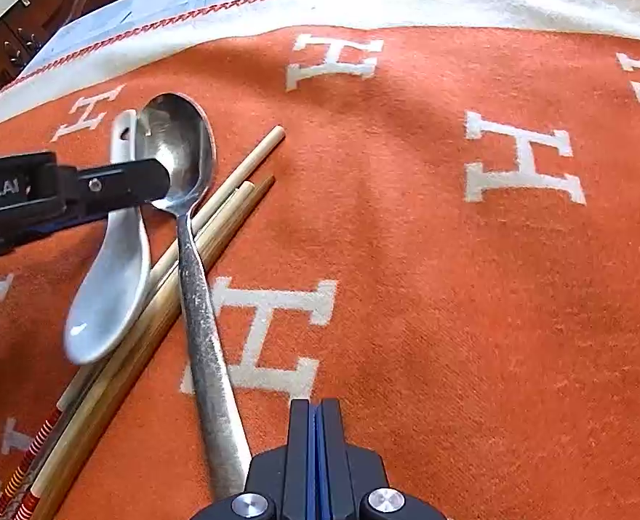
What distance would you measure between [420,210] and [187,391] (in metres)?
0.100

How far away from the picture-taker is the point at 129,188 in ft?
0.513

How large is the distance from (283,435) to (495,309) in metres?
0.074

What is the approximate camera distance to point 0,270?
0.202m

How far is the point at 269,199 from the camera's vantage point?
0.173 m

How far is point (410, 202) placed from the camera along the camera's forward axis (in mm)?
156

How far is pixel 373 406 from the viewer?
12.1cm

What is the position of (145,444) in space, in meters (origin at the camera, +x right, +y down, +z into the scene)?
(-0.058, 0.060, 0.131)

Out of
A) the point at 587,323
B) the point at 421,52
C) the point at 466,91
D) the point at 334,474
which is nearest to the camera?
the point at 334,474

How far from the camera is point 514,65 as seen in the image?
18.6cm

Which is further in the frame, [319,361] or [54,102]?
[54,102]

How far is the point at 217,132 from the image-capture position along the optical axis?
0.672 ft

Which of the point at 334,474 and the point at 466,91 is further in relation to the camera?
the point at 466,91

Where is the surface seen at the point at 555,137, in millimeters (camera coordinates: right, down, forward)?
(94, -51, 158)

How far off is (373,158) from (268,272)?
61 mm

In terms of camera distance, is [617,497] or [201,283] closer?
[617,497]

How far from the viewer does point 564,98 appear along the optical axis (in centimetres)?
16.9

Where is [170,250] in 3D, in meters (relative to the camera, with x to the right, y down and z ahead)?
(-0.058, -0.004, 0.168)

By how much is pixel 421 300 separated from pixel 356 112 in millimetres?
94

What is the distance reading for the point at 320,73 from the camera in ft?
0.665

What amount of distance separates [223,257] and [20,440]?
0.116 metres

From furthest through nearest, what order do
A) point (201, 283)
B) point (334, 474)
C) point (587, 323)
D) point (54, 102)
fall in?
point (54, 102) > point (201, 283) > point (587, 323) > point (334, 474)

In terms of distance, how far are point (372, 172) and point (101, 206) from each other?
0.101 metres
